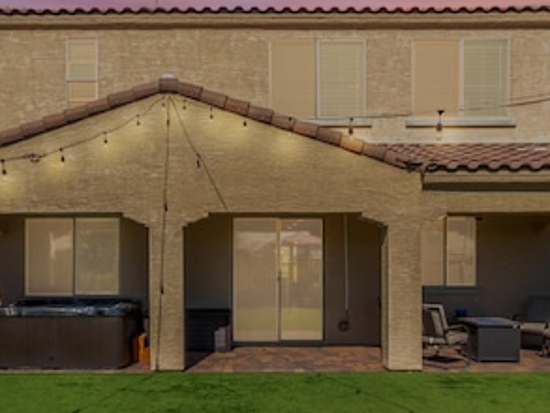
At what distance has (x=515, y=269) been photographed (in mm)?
14584

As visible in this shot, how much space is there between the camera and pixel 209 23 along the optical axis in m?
14.4

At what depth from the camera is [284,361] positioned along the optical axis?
39.1 feet

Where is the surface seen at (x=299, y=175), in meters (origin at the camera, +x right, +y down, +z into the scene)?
(0.43, -0.58, 11.19)

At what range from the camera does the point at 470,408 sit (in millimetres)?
8794

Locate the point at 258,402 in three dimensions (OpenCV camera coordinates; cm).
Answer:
(-27, 296, 883)

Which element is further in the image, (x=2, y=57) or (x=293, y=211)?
(x=2, y=57)

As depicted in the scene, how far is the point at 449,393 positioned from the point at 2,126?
1145 centimetres

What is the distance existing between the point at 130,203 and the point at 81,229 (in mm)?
3111

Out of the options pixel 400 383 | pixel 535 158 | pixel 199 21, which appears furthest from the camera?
pixel 199 21

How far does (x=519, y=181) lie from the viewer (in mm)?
11510

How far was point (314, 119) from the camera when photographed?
14380mm

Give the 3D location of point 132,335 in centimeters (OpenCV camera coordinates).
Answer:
(-291, 261, 1173)

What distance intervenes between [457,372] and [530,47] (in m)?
8.43

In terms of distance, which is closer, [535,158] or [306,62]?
[535,158]

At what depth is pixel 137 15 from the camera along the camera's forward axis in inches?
562

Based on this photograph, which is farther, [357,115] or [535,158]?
[357,115]

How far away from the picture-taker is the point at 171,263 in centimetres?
1087

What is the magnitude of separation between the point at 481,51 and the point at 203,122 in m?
7.80

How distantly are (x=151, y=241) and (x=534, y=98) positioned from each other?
1001 cm

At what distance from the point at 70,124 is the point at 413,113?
26.9 ft

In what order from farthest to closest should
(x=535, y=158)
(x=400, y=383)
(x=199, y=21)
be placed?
(x=199, y=21) → (x=535, y=158) → (x=400, y=383)

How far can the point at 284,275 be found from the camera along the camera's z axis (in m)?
13.7
